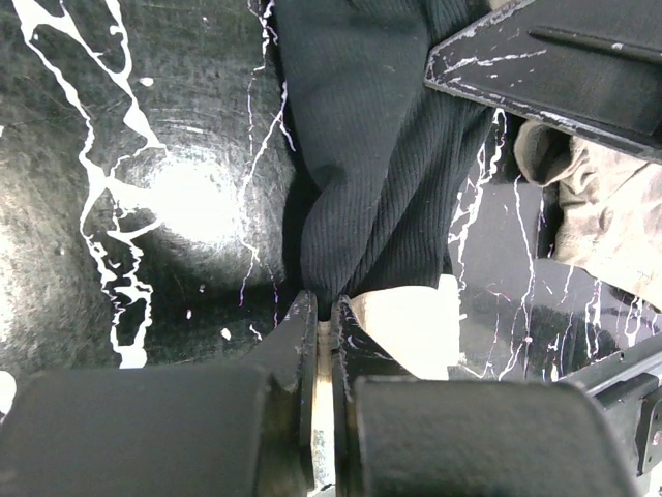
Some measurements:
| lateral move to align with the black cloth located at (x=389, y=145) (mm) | 21 to the right |
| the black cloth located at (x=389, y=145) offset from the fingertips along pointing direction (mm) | 35 |
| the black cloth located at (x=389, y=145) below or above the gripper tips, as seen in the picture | above |
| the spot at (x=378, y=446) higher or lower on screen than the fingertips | lower |
